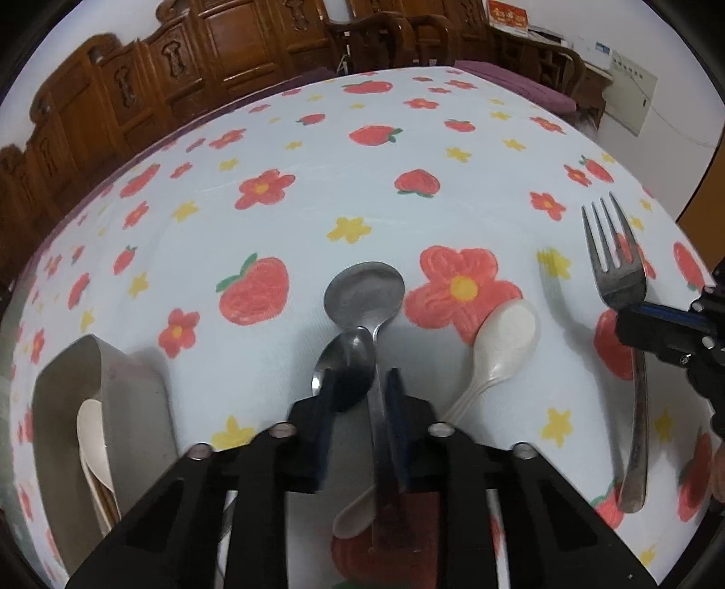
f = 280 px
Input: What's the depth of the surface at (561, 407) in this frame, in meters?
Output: 0.112m
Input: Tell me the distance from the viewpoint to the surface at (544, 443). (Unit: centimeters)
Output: 10.5cm
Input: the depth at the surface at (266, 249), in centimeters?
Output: 17.9cm
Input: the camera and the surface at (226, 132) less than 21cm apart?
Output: Nope
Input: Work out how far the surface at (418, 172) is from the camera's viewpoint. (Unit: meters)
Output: 0.206m
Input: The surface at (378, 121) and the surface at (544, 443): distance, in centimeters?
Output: 32.6cm
